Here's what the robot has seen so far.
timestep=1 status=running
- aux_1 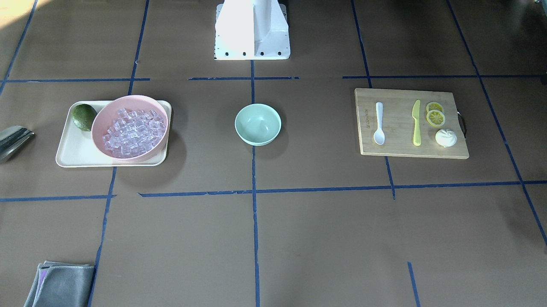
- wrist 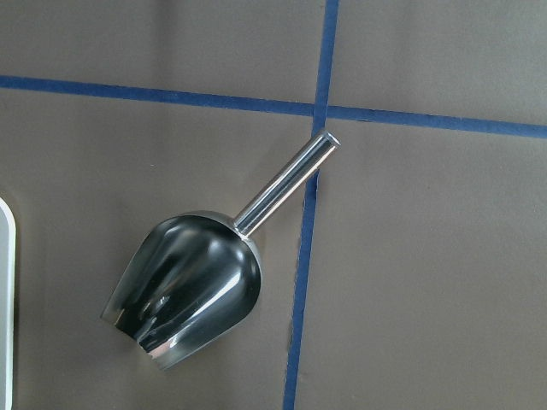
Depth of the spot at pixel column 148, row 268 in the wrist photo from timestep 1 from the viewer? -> 30.3 cm
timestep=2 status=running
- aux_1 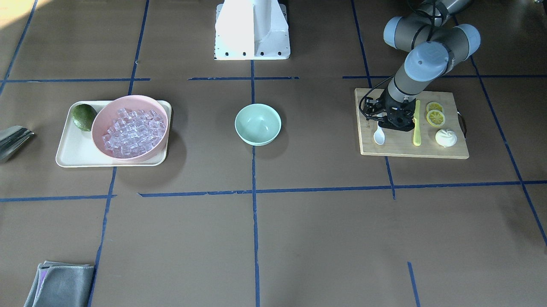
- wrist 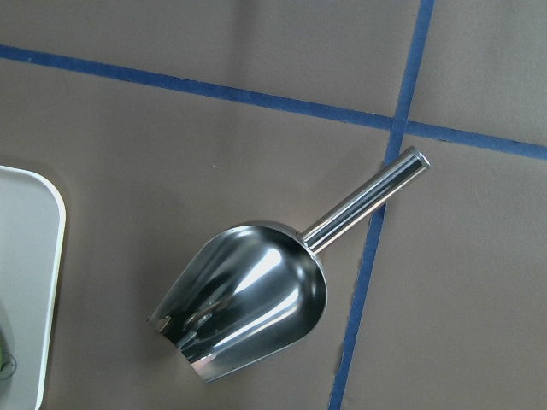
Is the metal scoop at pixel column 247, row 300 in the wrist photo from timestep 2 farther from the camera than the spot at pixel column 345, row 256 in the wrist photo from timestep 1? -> nope
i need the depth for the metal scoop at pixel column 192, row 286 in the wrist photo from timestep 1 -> 30.4 cm
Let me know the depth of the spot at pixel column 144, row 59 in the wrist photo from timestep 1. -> 31.3 cm
